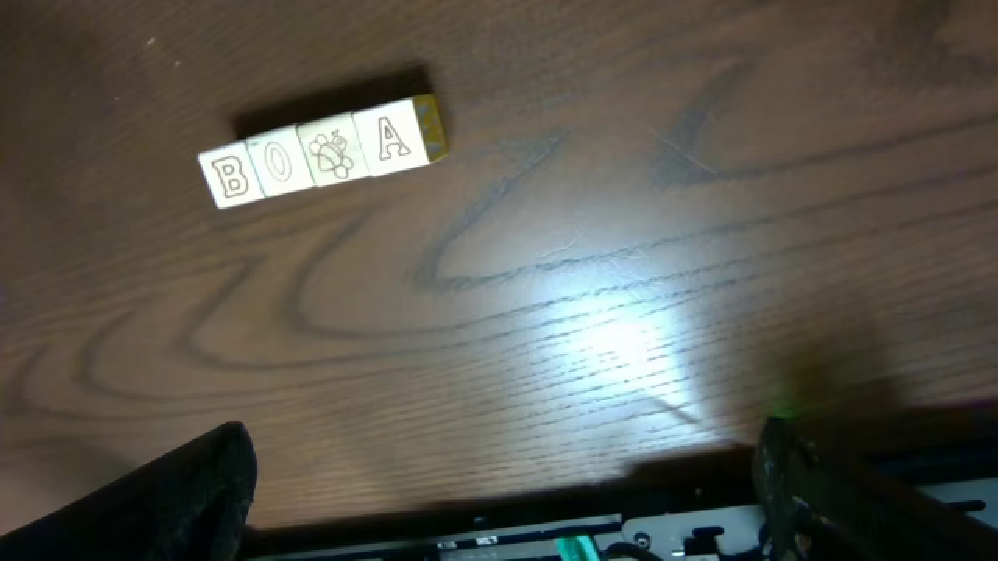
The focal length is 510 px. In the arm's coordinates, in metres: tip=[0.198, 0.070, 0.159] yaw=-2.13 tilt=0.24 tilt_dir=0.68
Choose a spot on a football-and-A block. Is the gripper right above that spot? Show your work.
Football-and-A block: pixel (379, 141)
Where the gripper would land: (573, 234)
Gap right in the image: about -0.086 m
Gap up in the image: about 0.045 m
Image right, in the arm's axes = (cos(yaw), sin(yaw)) = (cos(-2.13), sin(-2.13)) = (-0.531, -0.848)
Image up, in the arm's axes = (-sin(yaw), cos(yaw)) = (0.848, -0.531)
Move = gap right * image right + gap up * image up = -0.086 * (-0.531, -0.848) + 0.045 * (0.848, -0.531) = (0.084, 0.049) m
Target = tip + move = (0.198, 0.070) + (0.084, 0.049) = (0.282, 0.119) m
Length of the move = sqrt(0.084^2 + 0.049^2) = 0.097 m
Lined up (within 0.02 m)? 0.097 >= 0.02, so no
